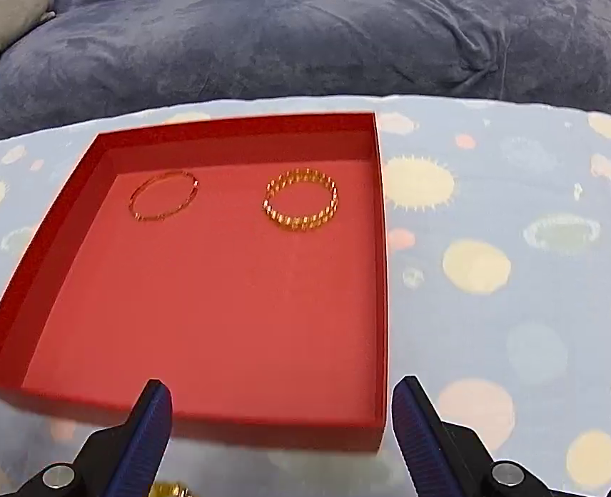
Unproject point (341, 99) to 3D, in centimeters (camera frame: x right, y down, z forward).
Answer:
(3.8, -15.4, 44.0)

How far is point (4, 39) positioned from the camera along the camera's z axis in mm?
897

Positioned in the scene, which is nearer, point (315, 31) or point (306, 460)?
point (306, 460)

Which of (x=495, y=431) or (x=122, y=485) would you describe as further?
(x=495, y=431)

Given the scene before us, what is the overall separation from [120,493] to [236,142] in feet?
1.050

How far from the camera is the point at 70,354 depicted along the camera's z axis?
0.265 metres

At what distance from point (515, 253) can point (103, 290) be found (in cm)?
29.8

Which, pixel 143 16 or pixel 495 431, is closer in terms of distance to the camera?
pixel 495 431

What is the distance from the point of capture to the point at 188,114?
451 mm

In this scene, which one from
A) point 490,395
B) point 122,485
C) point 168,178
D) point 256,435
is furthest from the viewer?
point 168,178

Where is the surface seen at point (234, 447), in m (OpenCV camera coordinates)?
(-0.038, 0.107, 0.219)

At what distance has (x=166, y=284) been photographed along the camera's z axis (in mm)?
298

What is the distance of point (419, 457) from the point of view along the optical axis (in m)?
0.091

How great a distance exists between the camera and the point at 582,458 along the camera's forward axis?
7.49 inches

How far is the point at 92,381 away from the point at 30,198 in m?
0.249

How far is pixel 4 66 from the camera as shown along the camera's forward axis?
0.861 meters

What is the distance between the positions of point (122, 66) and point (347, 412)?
0.856 metres

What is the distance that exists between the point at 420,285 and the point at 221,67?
693 millimetres

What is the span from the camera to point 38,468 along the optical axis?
0.693 ft

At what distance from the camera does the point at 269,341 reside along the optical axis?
0.261m

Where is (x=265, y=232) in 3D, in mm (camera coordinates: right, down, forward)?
(-29, -12, 322)

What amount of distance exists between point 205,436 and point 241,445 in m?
0.021

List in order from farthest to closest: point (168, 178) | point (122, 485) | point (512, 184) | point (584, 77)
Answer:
point (584, 77) → point (168, 178) → point (512, 184) → point (122, 485)
